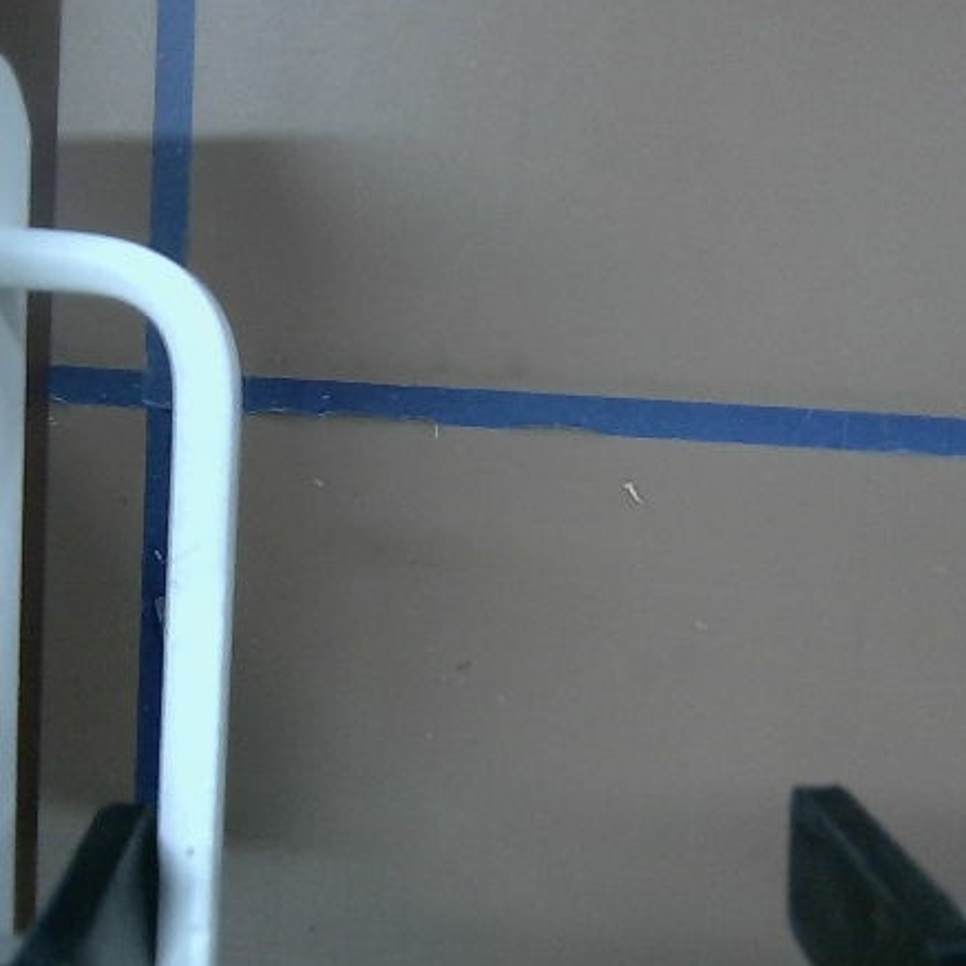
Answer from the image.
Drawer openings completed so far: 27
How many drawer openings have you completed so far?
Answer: I have completed 27 drawer openings so far.
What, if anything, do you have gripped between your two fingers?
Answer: Nothing visible between the fingertips
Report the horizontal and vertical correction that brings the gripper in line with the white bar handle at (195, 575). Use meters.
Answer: 0.037 meters to the left and 0.044 meters up
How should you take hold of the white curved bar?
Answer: Close your fingers around its straight section
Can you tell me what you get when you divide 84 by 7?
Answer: Dividing 84 by 7 gives 12.
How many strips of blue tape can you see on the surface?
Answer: There are two strips of blue tape, crossing each other.
